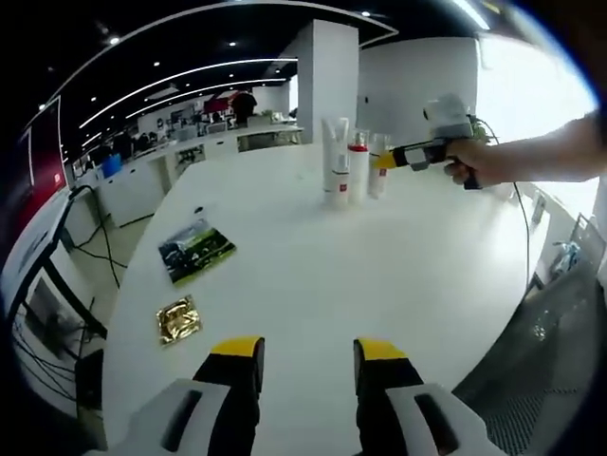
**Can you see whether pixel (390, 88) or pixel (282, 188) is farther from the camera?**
pixel (390, 88)

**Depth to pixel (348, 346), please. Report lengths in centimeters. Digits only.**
18.9

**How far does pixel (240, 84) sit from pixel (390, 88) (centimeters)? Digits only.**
414.2

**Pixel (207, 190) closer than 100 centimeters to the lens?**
yes

